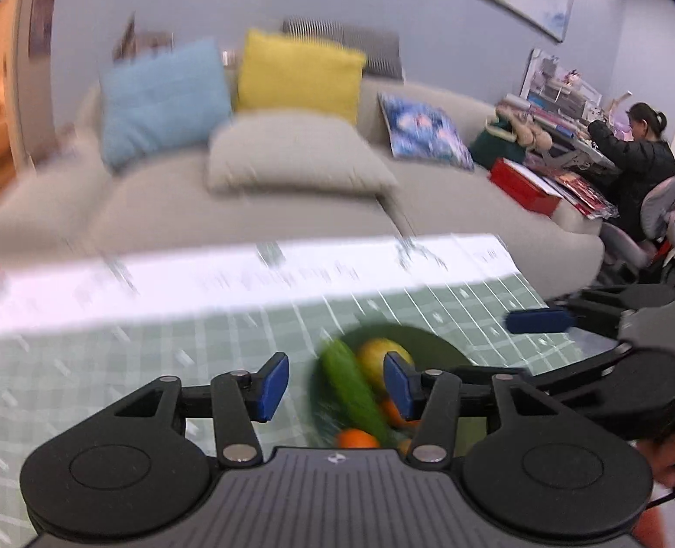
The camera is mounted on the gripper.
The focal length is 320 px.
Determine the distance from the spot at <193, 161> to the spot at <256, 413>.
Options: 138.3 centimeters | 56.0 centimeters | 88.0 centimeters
88.0 centimeters
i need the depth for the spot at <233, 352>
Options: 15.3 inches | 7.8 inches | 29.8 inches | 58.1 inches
15.3 inches
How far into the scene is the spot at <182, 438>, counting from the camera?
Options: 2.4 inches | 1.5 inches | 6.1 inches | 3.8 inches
2.4 inches
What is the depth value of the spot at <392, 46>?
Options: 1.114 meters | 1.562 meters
1.114 meters
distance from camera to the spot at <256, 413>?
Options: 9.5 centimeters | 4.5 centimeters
9.5 centimeters
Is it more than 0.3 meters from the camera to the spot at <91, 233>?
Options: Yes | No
Yes
